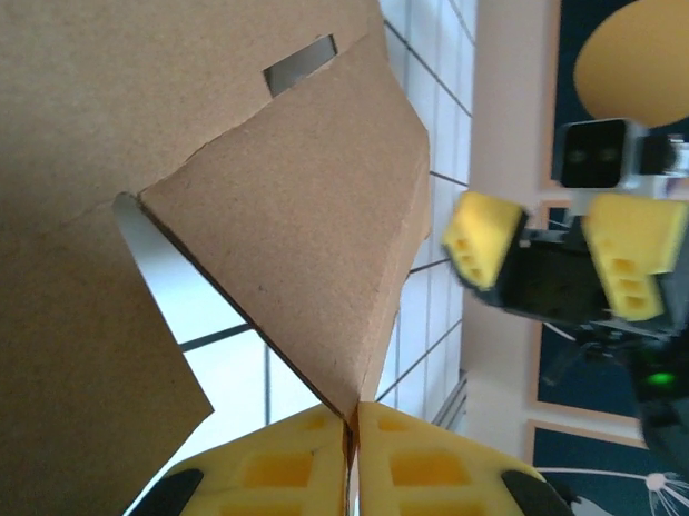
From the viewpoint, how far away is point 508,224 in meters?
0.271

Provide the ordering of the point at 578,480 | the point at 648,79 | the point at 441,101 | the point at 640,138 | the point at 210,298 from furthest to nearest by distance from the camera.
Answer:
the point at 578,480 → the point at 648,79 → the point at 441,101 → the point at 640,138 → the point at 210,298

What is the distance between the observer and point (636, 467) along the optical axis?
638mm

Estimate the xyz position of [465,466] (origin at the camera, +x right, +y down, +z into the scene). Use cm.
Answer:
(1.9, 3.2, 6.7)

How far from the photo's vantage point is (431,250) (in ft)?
1.596

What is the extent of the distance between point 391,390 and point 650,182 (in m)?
0.255

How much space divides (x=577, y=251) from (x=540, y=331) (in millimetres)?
470

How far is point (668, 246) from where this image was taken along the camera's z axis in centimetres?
17.9

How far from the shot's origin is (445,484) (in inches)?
2.82

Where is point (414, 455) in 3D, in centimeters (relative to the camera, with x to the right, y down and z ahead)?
(1.1, 3.2, 7.1)

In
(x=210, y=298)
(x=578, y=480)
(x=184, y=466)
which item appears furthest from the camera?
(x=578, y=480)

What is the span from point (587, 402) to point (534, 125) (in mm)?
430

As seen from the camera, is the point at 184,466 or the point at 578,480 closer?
the point at 184,466

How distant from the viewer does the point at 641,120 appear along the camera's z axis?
0.614 m

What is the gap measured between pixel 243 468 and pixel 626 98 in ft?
2.422

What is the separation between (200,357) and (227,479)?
126 mm

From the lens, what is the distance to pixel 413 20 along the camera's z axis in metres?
0.392

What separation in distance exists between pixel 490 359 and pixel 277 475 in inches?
27.90

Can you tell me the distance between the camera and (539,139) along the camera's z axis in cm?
66.6

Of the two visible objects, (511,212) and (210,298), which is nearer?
(210,298)

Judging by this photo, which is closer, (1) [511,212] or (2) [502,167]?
(1) [511,212]

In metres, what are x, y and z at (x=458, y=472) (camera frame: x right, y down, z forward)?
(0.018, 0.034, 0.069)

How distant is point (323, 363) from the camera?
0.093m
